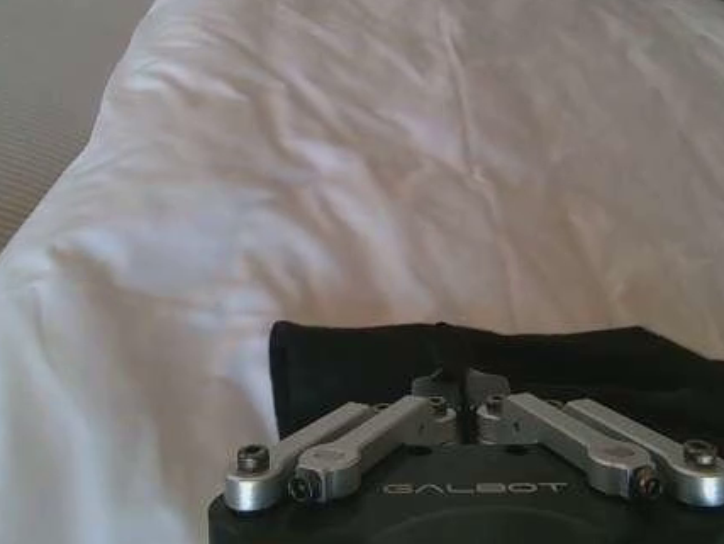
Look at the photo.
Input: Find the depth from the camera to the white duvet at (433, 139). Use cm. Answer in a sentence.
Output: The white duvet at (433, 139) is at a depth of 61.9 cm.
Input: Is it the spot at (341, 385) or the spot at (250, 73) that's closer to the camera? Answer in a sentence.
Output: The spot at (341, 385) and the spot at (250, 73) differ in depth, and the closer of them is the spot at (341, 385).
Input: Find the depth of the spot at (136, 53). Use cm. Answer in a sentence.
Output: The spot at (136, 53) has a depth from the camera of 65.9 cm.
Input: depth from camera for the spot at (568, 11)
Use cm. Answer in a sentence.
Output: The spot at (568, 11) is at a depth of 118.3 cm.
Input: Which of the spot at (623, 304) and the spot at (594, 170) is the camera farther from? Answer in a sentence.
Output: Between the spot at (623, 304) and the spot at (594, 170), the more distant from the lens is the spot at (594, 170).
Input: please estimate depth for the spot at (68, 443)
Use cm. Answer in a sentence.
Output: The camera sees the spot at (68, 443) at a depth of 31.5 cm.
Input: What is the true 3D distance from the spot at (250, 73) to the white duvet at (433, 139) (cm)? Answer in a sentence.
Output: The real-world distance between the spot at (250, 73) and the white duvet at (433, 139) is approximately 17.6 cm.
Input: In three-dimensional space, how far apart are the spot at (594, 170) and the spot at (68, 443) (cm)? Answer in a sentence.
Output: A straight line from the spot at (594, 170) to the spot at (68, 443) would be 57.6 cm long.
